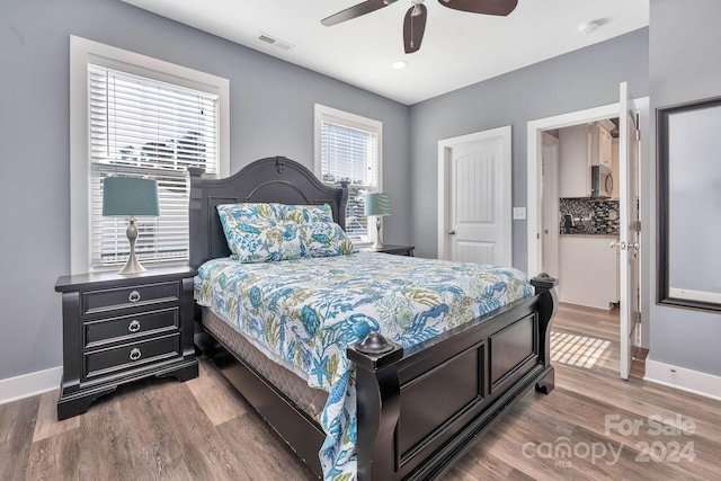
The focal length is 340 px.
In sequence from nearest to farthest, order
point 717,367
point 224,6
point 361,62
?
point 717,367
point 224,6
point 361,62

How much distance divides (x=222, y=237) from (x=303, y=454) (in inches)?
76.4

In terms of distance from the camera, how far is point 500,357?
1.83 m

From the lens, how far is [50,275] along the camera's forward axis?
2.32 metres

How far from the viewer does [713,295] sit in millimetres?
2189

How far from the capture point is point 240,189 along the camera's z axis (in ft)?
9.91

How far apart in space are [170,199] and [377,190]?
2.43m

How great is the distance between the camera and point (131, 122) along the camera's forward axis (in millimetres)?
2607

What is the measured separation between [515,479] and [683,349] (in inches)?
68.0

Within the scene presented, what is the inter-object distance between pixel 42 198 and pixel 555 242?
5.27 meters

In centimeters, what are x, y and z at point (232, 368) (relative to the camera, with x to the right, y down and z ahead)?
(-79, 79, 210)

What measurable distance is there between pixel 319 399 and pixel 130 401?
1.55 metres

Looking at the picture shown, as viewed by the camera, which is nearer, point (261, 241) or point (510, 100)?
point (261, 241)

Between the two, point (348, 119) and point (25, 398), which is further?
point (348, 119)

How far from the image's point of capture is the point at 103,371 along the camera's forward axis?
83.4 inches

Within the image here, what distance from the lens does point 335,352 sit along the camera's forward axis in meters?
1.20

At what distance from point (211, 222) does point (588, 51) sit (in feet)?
12.3

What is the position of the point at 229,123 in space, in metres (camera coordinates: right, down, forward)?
(-1.18, -1.05, 3.08)

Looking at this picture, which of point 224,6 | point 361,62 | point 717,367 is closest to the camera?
point 717,367

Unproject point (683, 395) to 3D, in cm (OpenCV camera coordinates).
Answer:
(205, 99, 218)

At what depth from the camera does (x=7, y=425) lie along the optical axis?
1895 millimetres

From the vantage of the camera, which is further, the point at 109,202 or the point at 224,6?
the point at 224,6

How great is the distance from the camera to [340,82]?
13.1 feet
